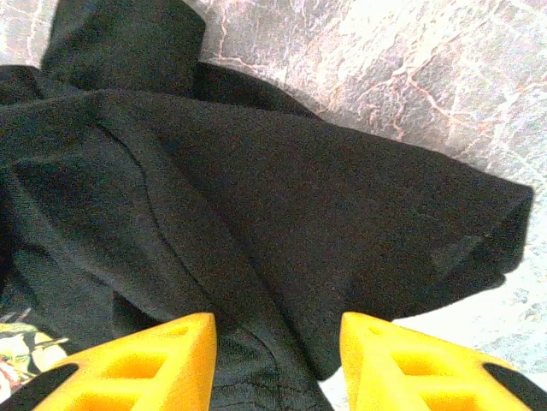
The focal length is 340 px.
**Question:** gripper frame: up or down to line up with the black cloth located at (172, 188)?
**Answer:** You'd move up.

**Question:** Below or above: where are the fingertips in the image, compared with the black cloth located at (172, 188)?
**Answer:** The fingertips appear below the black cloth located at (172, 188) in the image.

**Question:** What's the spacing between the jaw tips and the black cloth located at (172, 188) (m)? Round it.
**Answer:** Distance from the fingertips to the black cloth: 0.05 m.

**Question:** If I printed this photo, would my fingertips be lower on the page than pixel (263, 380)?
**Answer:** No.

